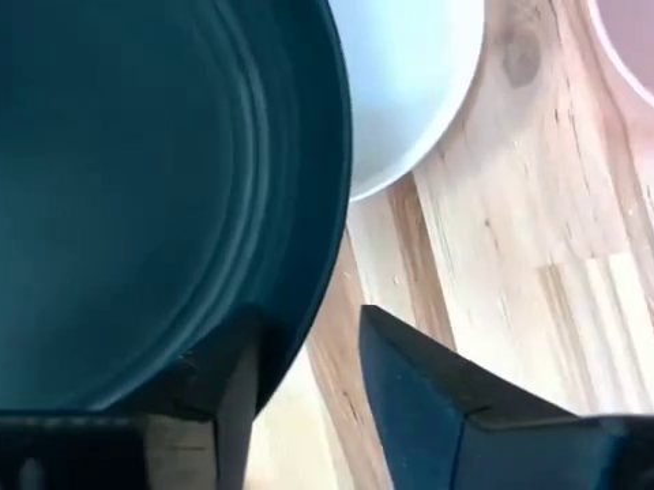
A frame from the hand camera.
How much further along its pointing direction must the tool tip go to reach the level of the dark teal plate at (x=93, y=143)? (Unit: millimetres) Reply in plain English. Ignoring sideways offset, the dark teal plate at (x=93, y=143) is ahead of the fingertips along the approach axis by 28 mm.
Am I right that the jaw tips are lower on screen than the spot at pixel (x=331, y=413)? No.
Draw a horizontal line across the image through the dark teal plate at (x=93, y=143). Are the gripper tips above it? No.
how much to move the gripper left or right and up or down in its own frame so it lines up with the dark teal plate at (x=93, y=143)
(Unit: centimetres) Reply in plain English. The sideways and vertical offset from the gripper's axis to the dark teal plate at (x=93, y=143) is 6.1 cm left and 4.1 cm up.
